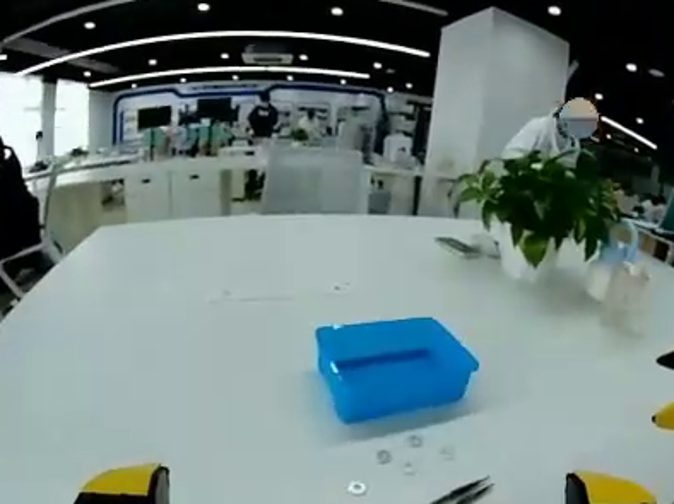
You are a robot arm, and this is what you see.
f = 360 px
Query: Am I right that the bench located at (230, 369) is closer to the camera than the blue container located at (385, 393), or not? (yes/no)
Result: no
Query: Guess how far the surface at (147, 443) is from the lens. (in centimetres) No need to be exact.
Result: 30 centimetres
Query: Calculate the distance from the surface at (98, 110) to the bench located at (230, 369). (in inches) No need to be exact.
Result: 249 inches
